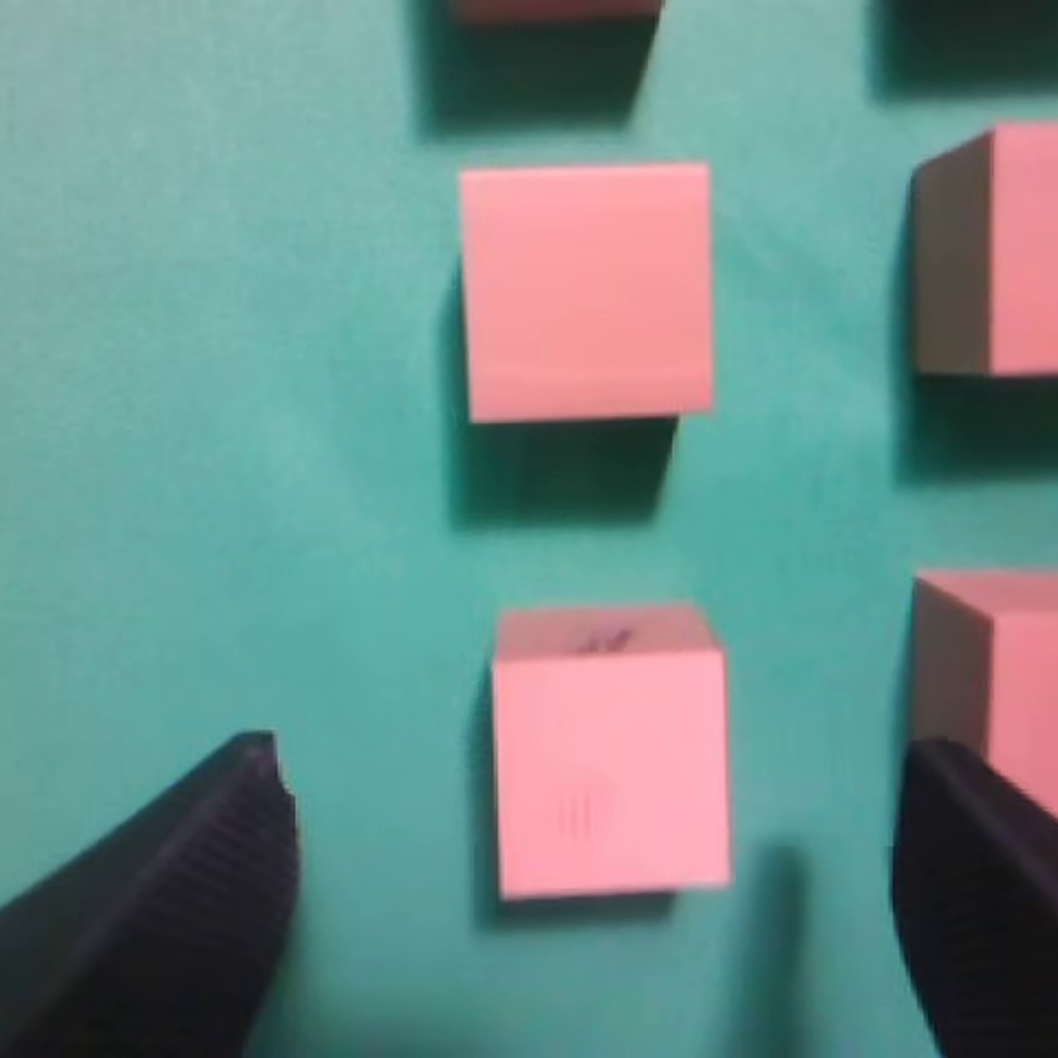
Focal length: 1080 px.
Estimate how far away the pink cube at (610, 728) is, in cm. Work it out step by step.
Real size ≈ 3.9 cm
Edge pixels: (606, 609), (616, 891)
Size in pixels = √((616 − 606)² + (891 − 609)²) = 282 px
Depth = focal length × real size ÷ size in pixels = 1080 × 3.9 ÷ 282 = 14.9 cm
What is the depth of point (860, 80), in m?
0.160
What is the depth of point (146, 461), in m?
0.161
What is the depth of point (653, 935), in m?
0.173
